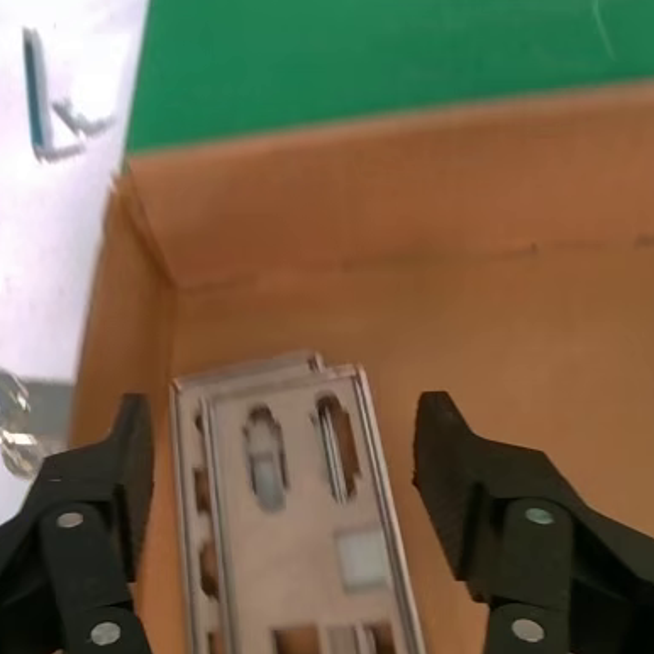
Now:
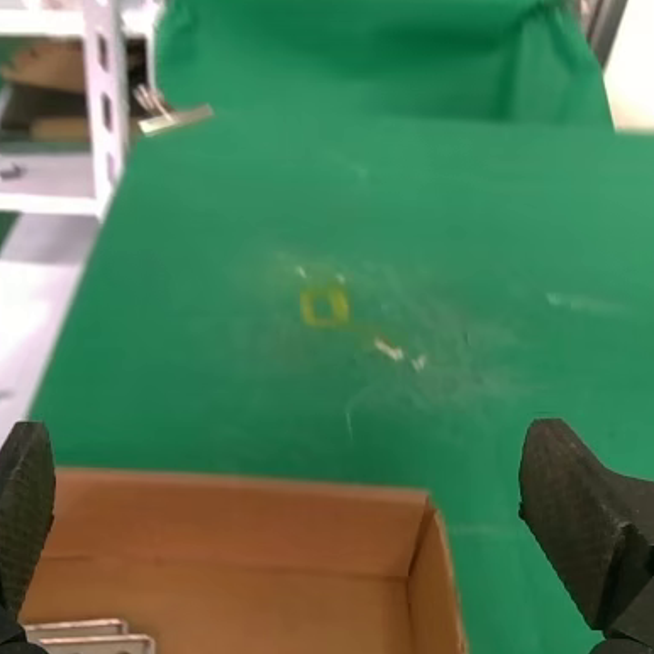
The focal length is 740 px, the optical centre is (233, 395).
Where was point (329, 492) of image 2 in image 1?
[631, 94]
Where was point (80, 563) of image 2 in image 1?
[241, 288]
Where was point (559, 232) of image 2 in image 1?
out of view
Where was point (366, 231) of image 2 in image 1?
out of view
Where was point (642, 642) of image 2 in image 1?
on the gripper
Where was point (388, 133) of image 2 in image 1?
out of view
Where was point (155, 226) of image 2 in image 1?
out of view
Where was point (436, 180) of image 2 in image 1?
out of view
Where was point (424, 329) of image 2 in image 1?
out of view
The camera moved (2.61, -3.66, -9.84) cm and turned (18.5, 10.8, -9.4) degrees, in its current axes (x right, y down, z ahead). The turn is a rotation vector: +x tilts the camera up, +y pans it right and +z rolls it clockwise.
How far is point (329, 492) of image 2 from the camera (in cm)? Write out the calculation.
In image 1: (631, 94)
Lens distortion: small
Without the rotation = (631, 94) rotated by (-18.5, -10.8, 9.4) degrees = (468, 408)
Parallax in x = 468 - 329 = 139 px
Pixels from centre = 468 - 233 = 235 px
Depth = (focal length * move right - pixels from centre * move ahead) / parallax = (740 * 2.61 - 235 * (-9.84)) / 139 = (1931.4 - (-2312.4)) / 139 = 4243.8 / 139 = 30.5 cm
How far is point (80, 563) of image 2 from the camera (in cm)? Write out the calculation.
In image 1: (241, 288)
Lens distortion: small
Without the rotation = (241, 288) rotated by (-18.5, -10.8, 9.4) degrees = (97, 520)
Parallax in y = 520 - 563 = -43 px
Pixels from centre = 520 - 395 = 125 px
Depth = (focal length * move down - pixels from centre * move ahead) / parallax = (740 * (-3.66) - 125 * (-9.84)) / (-43) = (-2708.4 - (-1230)) / (-43) = -1478.4 / (-43) = 34.4 cm
